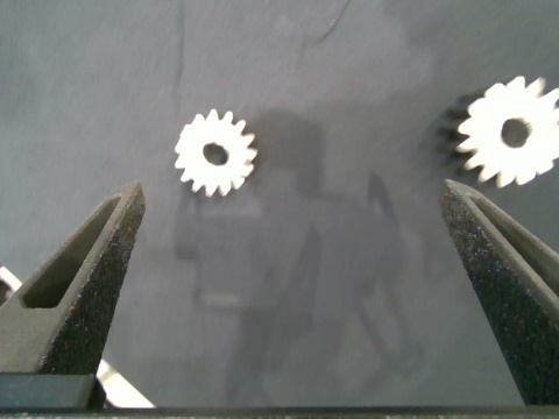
Question: What is the depth value of the surface at [502, 76]?
Answer: 20.8 centimeters

Question: What's the distance to the surface at [101, 105] from the camera position?
Answer: 21.3 centimeters

Question: Find which of the surface at [209, 364] and the surface at [142, 52] lies farther from the camera.
Answer: the surface at [209, 364]

Question: Is the surface at [193, 290] less than 50 centimeters out from the lens?
Answer: yep

Question: Length of the straight line joining the surface at [502, 76] and the surface at [380, 32]?
Answer: 7.0 centimeters

Question: From the viewpoint of this shot, is the surface at [380, 32] under 50 centimeters away?
Answer: yep

Question: Checking: how far is the surface at [510, 113] from my camera right now?
Answer: 18.6 centimeters

